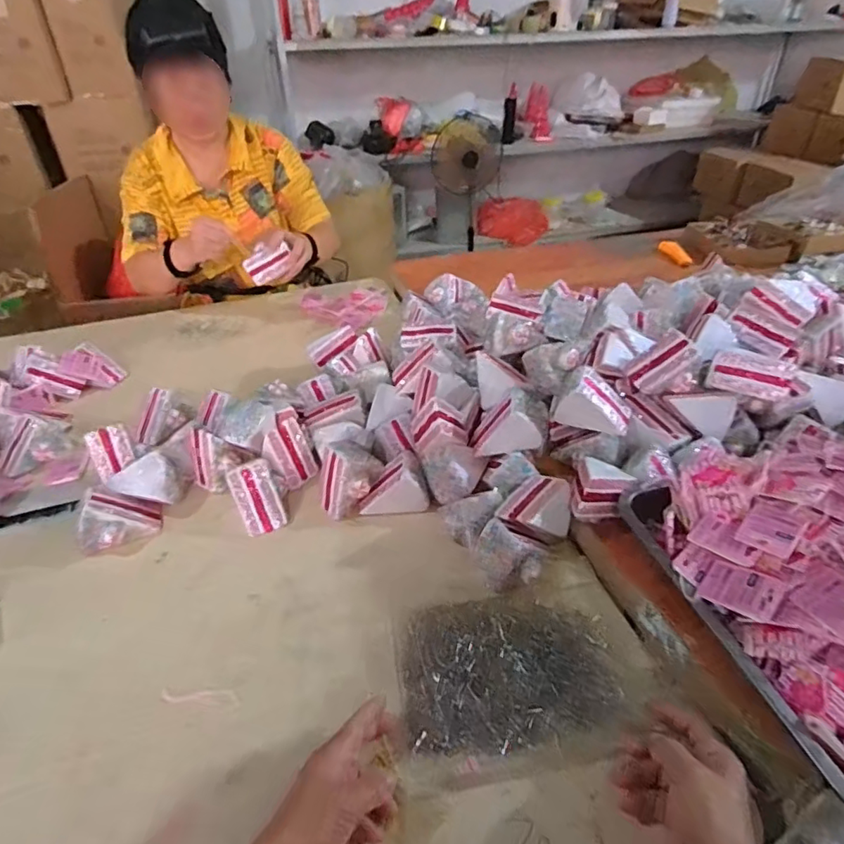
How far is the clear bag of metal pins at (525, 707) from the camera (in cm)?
54.8
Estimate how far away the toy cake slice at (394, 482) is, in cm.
71.7
